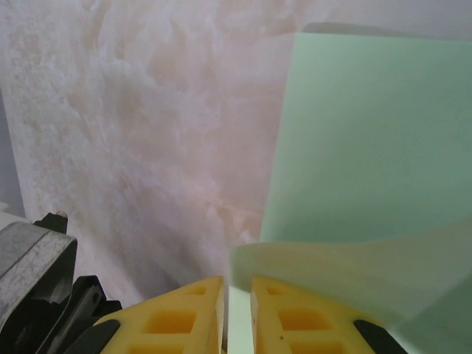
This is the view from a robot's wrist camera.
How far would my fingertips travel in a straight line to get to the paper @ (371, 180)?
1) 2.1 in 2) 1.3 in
1
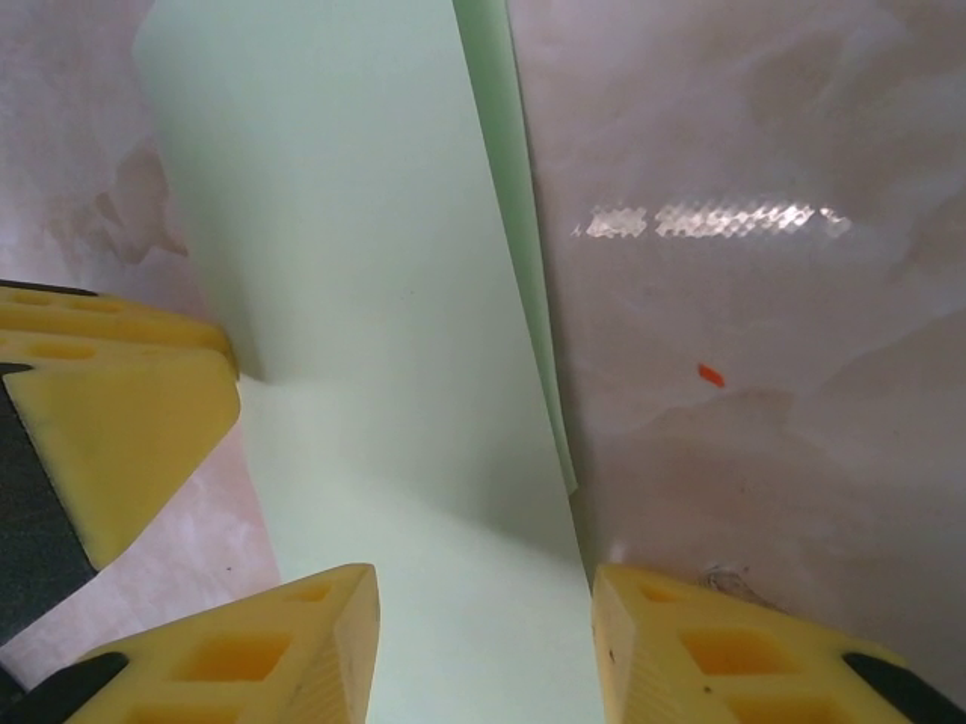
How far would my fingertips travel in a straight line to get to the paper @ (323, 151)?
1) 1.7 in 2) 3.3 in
2
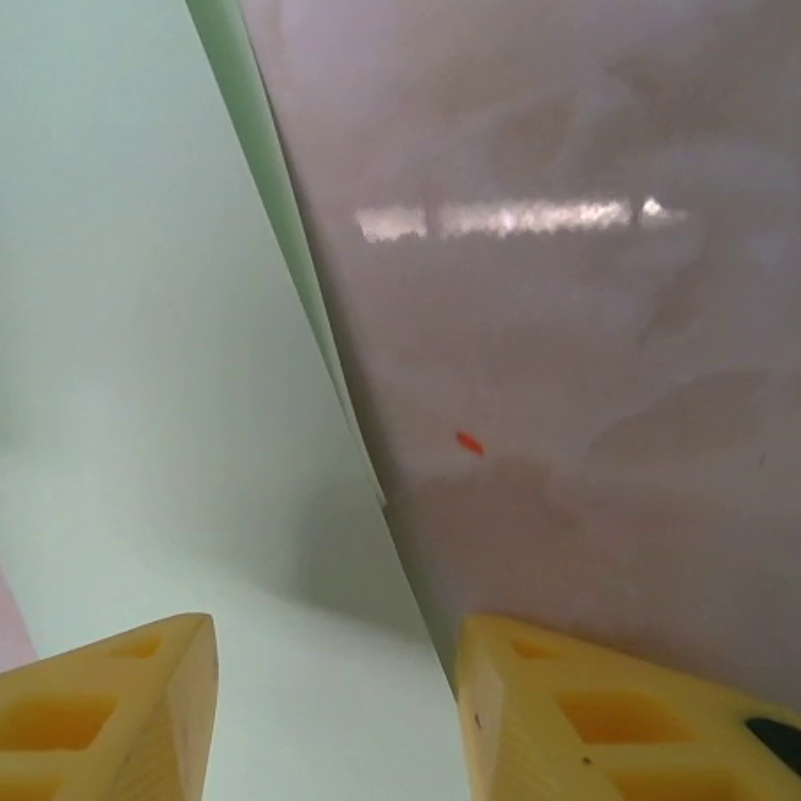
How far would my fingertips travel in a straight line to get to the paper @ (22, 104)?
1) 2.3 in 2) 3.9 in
2
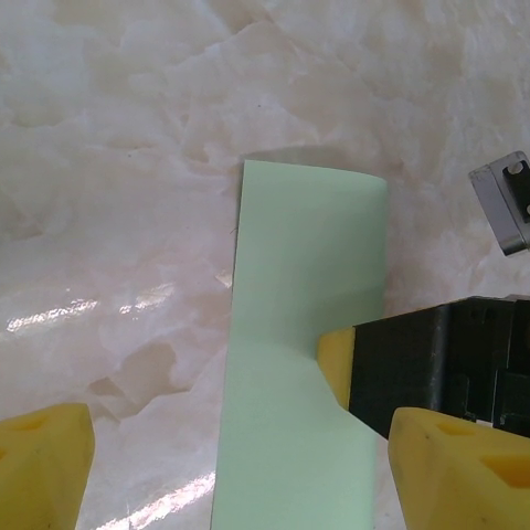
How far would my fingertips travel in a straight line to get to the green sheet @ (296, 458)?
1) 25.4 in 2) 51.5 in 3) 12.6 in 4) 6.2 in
4
